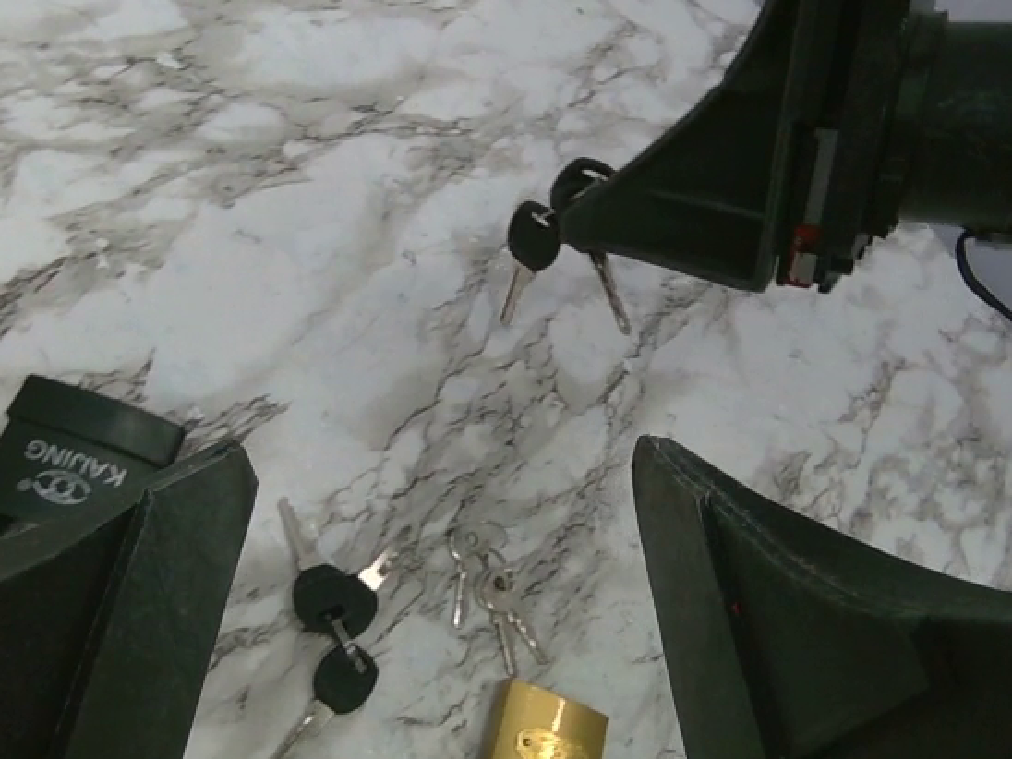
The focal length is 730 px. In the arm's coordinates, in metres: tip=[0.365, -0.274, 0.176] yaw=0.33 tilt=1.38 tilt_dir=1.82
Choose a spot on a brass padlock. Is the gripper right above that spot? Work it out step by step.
Brass padlock: at (545, 746)
Going straight down, the gripper lands at: (293, 589)
Gap right in the picture: about 0.102 m
Gap up in the picture: about -0.054 m
Picture right, in the arm's axes = (cos(yaw), sin(yaw)) = (cos(0.33), sin(0.33)) = (0.946, 0.324)
Picture up, in the arm's axes = (-sin(yaw), cos(yaw)) = (-0.324, 0.946)
Move = gap right * picture right + gap up * picture up = 0.102 * (0.946, 0.324) + (-0.054) * (-0.324, 0.946) = (0.114, -0.018) m
New position = tip + move = (0.365, -0.274) + (0.114, -0.018) = (0.479, -0.292) m
Distance to move = sqrt(0.114^2 + (-0.018)^2) = 0.115 m
Lined up (within 0.02 m)? 0.115 >= 0.02, so no
